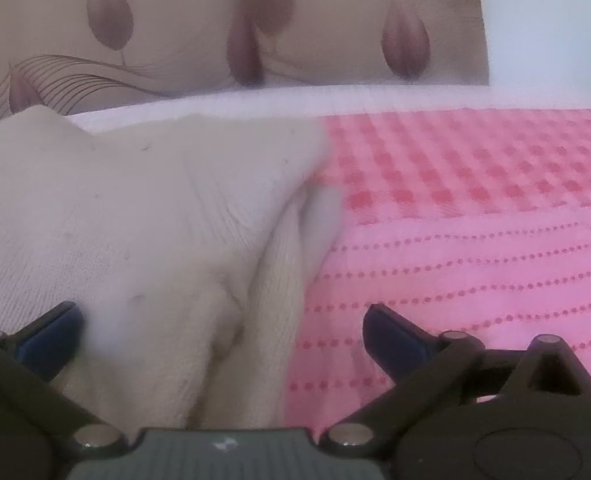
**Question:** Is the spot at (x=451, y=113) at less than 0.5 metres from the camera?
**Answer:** Yes

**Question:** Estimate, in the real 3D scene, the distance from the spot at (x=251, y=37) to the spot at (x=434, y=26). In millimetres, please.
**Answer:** approx 191 millimetres

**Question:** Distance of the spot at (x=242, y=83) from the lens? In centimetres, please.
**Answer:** Looks like 42.6 centimetres.

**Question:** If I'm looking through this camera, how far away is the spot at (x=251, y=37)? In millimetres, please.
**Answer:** Depth: 395 millimetres.

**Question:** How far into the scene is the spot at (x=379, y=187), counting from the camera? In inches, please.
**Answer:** Roughly 10.4 inches from the viewpoint.

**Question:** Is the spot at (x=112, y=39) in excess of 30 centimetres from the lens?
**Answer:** Yes

